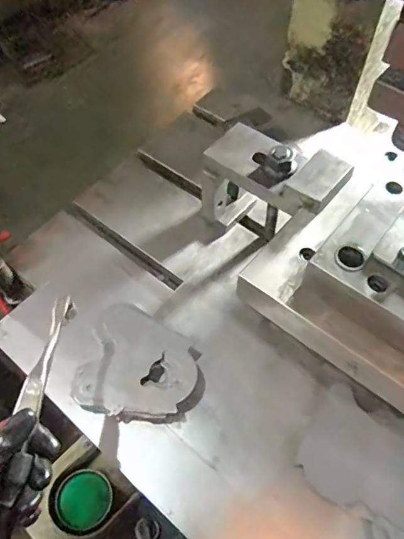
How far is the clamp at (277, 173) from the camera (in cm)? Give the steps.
Edge pixels: (204, 152), (335, 195)
Real span ≈ 19.7 cm
Span in pixels = √((335 - 204)² + (195 - 152)²) = 138 px
Focal length ≈ 450 px
Depth = focal length × real span / span in pixels = 450 × 19.7 / 138 = 64.2 cm
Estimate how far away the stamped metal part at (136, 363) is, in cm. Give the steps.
Edge pixels: (70, 384), (204, 384)
Real span ≈ 17.6 cm
Span in pixels = 204 - 70 = 134 px
Depth = focal length × real span / span in pixels = 450 × 17.6 / 134 = 59.1 cm
